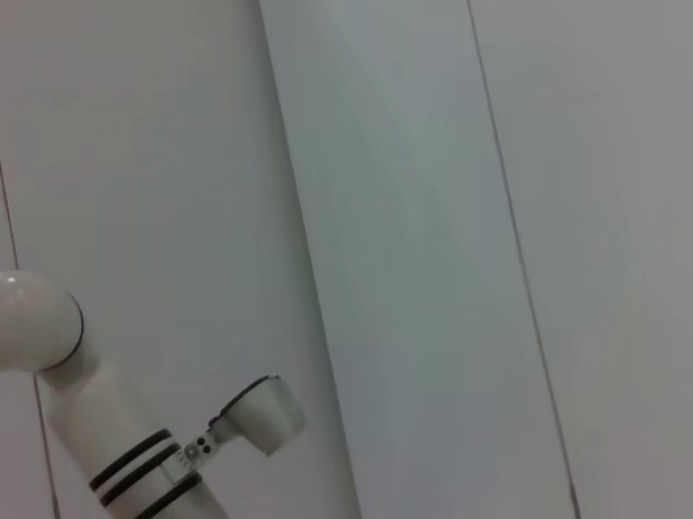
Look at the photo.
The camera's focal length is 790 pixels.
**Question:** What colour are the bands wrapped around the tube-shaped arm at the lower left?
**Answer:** The bands are black.

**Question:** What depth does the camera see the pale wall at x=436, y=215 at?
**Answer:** 837 millimeters

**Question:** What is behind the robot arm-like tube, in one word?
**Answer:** Wall

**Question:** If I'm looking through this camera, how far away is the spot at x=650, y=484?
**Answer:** 650 millimeters

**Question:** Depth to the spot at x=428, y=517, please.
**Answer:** 917 millimeters

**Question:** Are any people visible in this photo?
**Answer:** No, nobody is visible.

